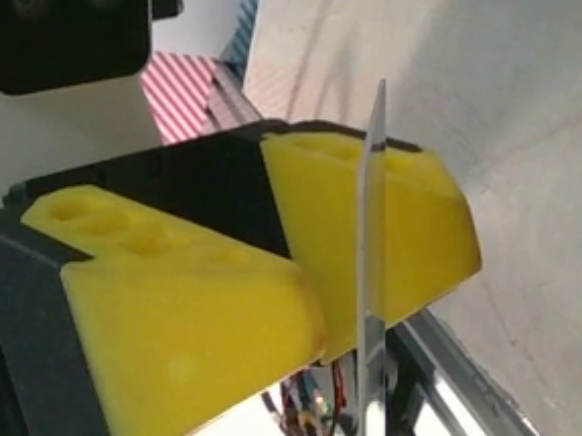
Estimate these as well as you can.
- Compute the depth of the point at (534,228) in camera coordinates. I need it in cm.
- 30.8 centimeters
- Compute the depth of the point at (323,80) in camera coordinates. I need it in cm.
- 50.1 centimeters
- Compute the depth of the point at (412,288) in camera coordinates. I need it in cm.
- 16.5 centimeters
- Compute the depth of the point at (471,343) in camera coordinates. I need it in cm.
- 34.6 centimeters
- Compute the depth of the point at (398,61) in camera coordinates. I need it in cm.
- 41.4 centimeters
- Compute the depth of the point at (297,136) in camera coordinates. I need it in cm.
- 19.8 centimeters
